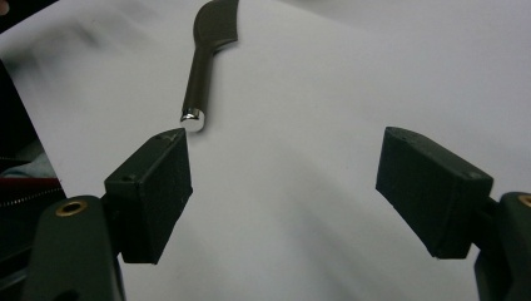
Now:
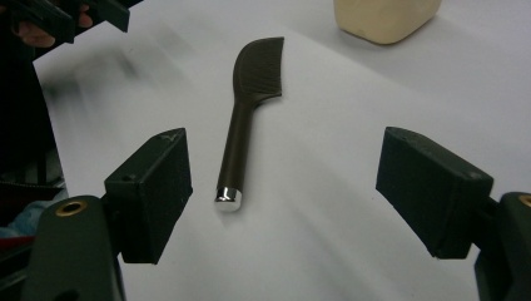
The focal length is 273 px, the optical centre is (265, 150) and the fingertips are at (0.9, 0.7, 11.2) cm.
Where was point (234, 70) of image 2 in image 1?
[194, 25]
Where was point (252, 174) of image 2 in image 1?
[213, 102]
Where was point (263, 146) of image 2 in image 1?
[223, 81]
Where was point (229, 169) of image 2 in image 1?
[192, 94]
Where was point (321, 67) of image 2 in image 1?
[273, 15]
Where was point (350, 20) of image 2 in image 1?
out of view
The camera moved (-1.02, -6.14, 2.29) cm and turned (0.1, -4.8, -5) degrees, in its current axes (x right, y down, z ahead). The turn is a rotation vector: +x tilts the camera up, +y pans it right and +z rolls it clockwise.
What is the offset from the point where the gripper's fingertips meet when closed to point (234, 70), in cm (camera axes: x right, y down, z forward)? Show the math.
In image 1: (194, 25)
Lens distortion: small
Corrected for the turn = (194, 25) rotated by (-0.1, 4.8, 5) degrees = (229, 23)
Shift in y = 23 - 70 = -47 px
Pixels from centre = 23 - 150 = -127 px
Depth = (focal length * move down - pixels from centre * move ahead) / shift = (273 * (-6.14) - (-127) * 2.29) / (-47) = (-1676.22 - (-290.83)) / (-47) = -1385.39 / (-47) = 29.5 cm
Right of the camera = (x - centre x) * depth / focal length = (234 - 265) * 29.5 / 273 = -3.3 cm
Down from the camera = (y - centre y) * depth / focal length = (70 - 150) * 29.5 / 273 = -8.6 cm
Offset = (right, down, depth) - fingertips = (-3.3, -8.6, 29.5) - (0.9, 0.7, 11.2) = (-4.2, -9.3, 18.3) cm
Between the fingers? no
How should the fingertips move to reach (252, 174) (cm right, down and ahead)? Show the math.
In image 1: (213, 102)
Lens distortion: small
Corrected for the turn = (213, 102) rotated by (-0.1, 4.8, 5) degrees = (241, 100)
Shift in y = 100 - 174 = -74 px
Pixels from centre = 100 - 150 = -50 px
Depth = (focal length * move down - pixels from centre * move ahead) / shift = (273 * (-6.14) - (-50) * 2.29) / (-74) = (-1676.22 - (-114.5)) / (-74) = -1561.72 / (-74) = 21.1 cm
Right of the camera = (x - centre x) * depth / focal length = (252 - 265) * 21.1 / 273 = -1.0 cm
Down from the camera = (y - centre y) * depth / focal length = (174 - 150) * 21.1 / 273 = 1.9 cm
Offset = (right, down, depth) - fingertips = (-1.0, 1.9, 21.1) - (0.9, 0.7, 11.2) = (-1.9, 1.2, 9.9) cm
Between the fingers? no
